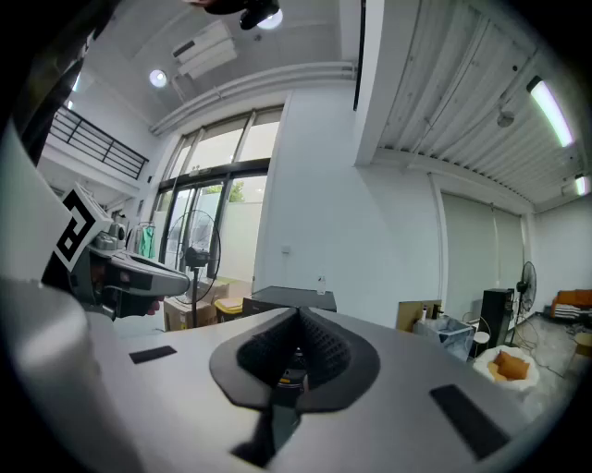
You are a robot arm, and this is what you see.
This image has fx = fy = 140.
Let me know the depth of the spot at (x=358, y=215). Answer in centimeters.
about 161.1 cm
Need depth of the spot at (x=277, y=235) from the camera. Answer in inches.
about 68.4 in
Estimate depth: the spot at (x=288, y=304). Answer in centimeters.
about 82.6 cm
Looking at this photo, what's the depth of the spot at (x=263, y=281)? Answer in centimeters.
about 165.4 cm
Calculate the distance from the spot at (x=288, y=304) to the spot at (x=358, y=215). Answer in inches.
about 51.3 in
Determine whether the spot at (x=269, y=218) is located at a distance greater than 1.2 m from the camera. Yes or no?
yes
